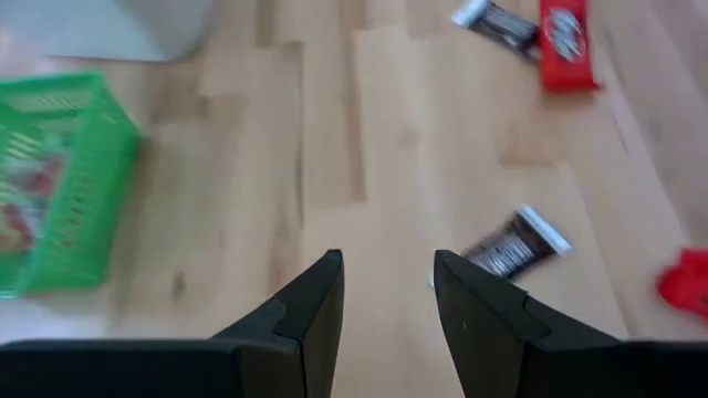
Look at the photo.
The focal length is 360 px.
Question: Counting pixel columns from the left edge, does the red KitKat wrapper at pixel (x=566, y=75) come before the middle column?
Answer: no

Question: Seen from the wrist camera, should the robot steer its gripper left or right to approach the red KitKat wrapper?
Answer: right

